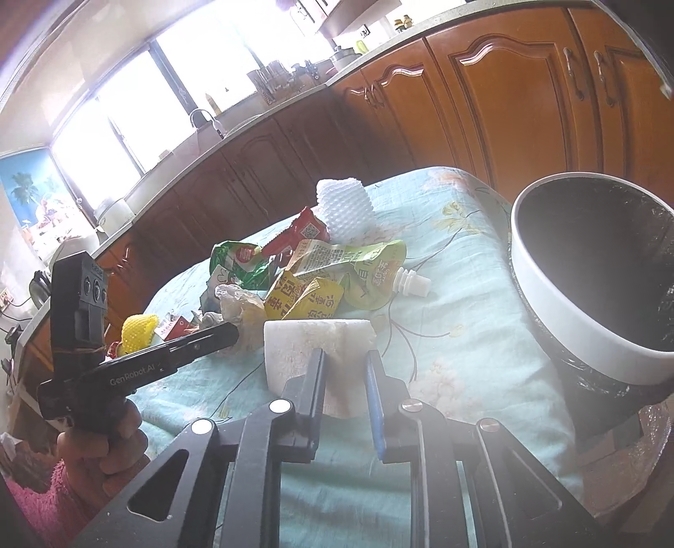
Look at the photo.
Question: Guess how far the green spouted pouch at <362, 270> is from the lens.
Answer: 20.7 cm

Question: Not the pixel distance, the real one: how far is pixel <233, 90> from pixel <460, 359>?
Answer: 212.7 cm

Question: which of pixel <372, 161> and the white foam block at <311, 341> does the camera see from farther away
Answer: pixel <372, 161>

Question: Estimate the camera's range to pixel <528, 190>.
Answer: 16.8 cm

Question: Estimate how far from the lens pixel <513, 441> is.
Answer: 5.7 cm

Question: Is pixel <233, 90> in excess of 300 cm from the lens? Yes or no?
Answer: no

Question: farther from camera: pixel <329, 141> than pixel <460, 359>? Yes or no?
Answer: yes

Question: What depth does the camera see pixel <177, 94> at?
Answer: 128.8 cm

